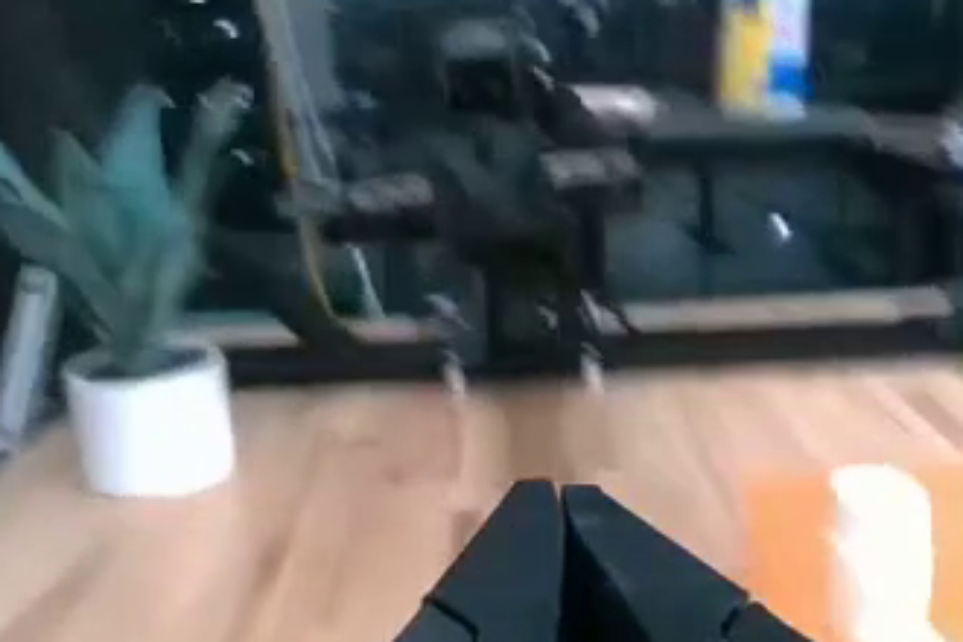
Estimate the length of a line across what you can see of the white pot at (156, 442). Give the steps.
Actual size ≈ 9.3 cm
Edges: (75, 429), (229, 414)
Size in the image = √((229 - 75)² + (429 - 414)²) = 155 px
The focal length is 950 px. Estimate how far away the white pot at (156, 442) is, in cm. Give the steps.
Depth = focal length × actual size / size in the image = 950 × 9.3 / 155 = 57.0 cm
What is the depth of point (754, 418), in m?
0.65
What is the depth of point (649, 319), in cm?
83.5
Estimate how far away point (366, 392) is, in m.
0.75
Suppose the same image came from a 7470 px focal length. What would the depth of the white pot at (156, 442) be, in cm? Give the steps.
Depth = focal length × actual size / size in the image = 7470 × 9.3 / 155 = 448.2 cm
